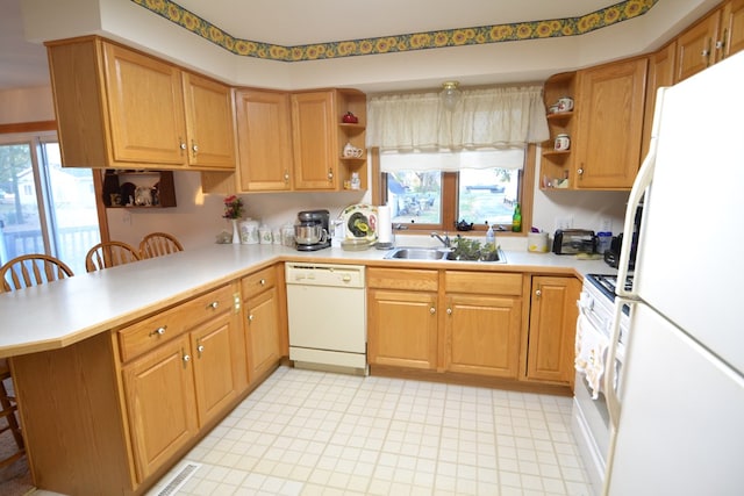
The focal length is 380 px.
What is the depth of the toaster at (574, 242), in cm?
261.1
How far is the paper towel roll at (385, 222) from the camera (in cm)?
294.9
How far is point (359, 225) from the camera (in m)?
3.02
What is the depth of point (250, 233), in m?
3.23
